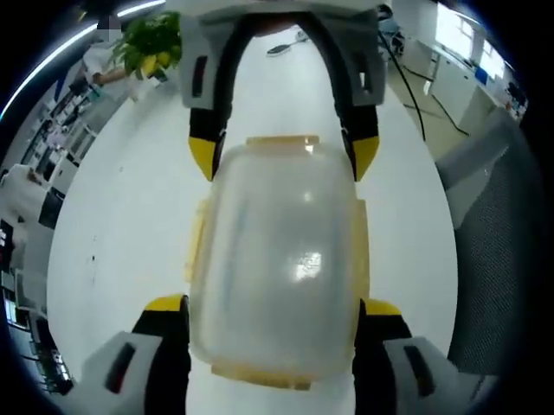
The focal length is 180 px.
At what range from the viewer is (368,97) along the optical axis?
78 millimetres

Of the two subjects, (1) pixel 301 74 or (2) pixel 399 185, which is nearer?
(2) pixel 399 185

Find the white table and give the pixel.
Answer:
(112, 233)

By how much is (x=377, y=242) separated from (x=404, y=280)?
5.3cm

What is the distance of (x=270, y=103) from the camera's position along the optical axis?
28.3 centimetres

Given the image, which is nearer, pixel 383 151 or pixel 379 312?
pixel 379 312

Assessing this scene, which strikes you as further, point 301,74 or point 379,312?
point 301,74

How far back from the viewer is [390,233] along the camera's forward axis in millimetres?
167

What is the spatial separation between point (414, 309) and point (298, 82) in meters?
0.426

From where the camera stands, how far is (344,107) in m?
0.087

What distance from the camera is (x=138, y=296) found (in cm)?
17.8

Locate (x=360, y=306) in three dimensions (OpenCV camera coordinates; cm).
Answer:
(4.8, 5.2, 8.6)

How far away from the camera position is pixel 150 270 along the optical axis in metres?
0.190

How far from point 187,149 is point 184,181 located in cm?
7.0

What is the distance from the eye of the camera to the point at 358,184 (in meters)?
0.196

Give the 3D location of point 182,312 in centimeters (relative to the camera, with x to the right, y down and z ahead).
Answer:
(-5.0, 5.3, 7.9)

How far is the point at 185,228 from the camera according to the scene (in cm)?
20.5

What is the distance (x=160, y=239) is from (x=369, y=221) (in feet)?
0.832

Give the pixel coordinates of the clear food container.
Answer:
(277, 268)
